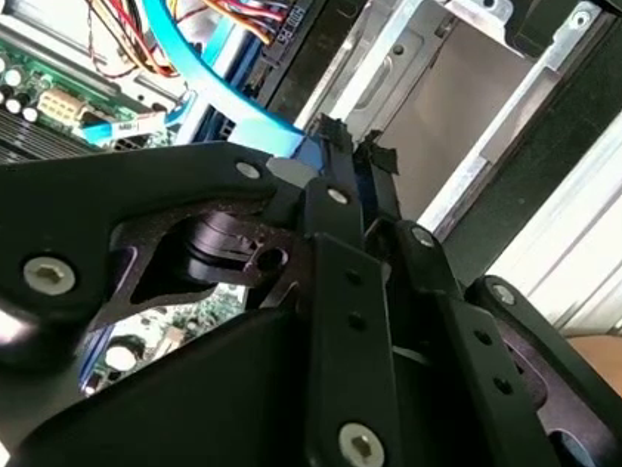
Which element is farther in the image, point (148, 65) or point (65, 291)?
point (148, 65)

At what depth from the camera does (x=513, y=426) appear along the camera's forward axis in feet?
0.257

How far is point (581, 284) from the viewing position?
1.371ft

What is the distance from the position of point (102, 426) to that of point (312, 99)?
0.460 ft

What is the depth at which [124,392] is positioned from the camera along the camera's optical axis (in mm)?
67

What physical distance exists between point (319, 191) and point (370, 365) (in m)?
0.051

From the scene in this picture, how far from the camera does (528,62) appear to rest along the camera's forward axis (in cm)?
17.2

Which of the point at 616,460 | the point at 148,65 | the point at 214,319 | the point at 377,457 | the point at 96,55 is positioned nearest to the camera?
the point at 377,457

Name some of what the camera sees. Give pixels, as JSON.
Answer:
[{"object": "flat blue cable", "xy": [173, 37]}]

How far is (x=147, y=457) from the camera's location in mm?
61

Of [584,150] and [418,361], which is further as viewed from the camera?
[584,150]

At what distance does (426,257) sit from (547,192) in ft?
0.255

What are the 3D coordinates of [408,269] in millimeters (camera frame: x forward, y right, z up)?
(114, 19, -7)

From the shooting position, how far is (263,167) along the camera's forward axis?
0.378 feet

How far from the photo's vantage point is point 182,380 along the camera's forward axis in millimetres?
72

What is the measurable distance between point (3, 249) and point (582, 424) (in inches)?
3.68

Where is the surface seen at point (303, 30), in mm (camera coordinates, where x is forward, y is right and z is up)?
(173, -2, 61)

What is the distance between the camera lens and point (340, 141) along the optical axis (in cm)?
15.0
